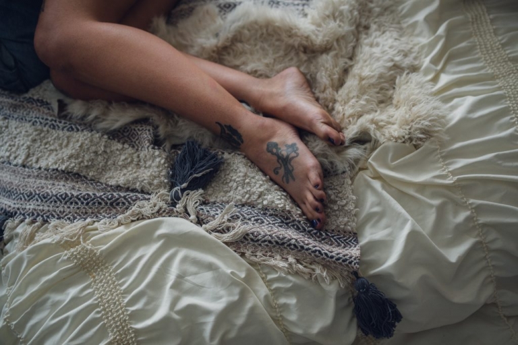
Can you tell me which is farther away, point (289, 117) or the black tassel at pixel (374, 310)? Point (289, 117)
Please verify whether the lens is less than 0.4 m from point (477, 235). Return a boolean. False
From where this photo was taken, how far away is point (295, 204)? About 0.774 m
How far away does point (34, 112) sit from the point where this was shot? About 0.875 m
